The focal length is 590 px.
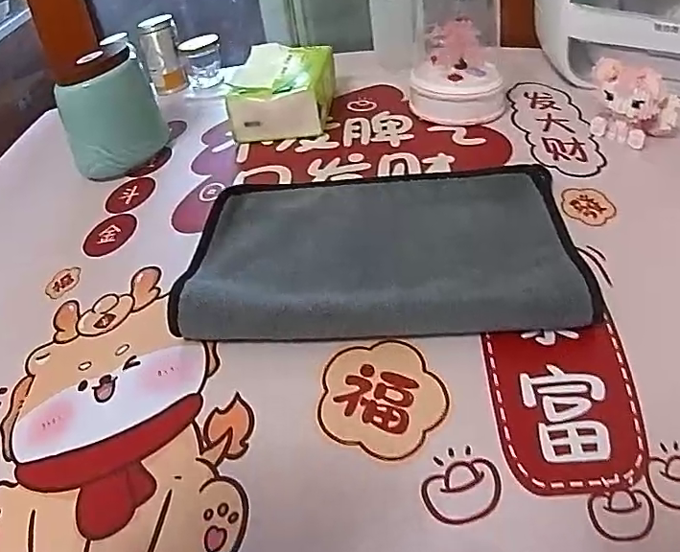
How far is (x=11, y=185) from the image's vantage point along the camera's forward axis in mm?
688

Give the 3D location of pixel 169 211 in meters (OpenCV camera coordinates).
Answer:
(-0.164, -0.068, 0.554)

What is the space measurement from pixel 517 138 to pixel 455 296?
0.891 feet

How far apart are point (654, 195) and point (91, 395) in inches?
20.05

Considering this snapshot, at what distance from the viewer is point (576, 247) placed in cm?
44.3

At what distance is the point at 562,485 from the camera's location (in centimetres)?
29.6

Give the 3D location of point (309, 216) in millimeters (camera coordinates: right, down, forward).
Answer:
(-26, -51, 491)

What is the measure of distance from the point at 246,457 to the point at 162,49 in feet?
2.089

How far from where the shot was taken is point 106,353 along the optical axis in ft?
1.385

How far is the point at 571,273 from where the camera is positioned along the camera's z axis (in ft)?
1.257

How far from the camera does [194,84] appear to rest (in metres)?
0.800

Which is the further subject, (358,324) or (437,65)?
(437,65)

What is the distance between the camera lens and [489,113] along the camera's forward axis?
1.987ft

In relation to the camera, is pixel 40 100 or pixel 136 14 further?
pixel 40 100

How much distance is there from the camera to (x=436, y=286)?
0.402 metres

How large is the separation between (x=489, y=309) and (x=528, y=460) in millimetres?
108

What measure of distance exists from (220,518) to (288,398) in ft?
0.296

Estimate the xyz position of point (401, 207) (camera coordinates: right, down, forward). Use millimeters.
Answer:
(50, -58, 487)

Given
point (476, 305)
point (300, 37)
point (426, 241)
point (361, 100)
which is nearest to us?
point (476, 305)

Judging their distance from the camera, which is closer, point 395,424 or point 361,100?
point 395,424

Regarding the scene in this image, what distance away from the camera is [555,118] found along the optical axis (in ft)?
2.004

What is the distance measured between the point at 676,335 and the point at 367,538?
0.847 ft

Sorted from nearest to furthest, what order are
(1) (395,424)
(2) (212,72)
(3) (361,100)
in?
(1) (395,424)
(3) (361,100)
(2) (212,72)
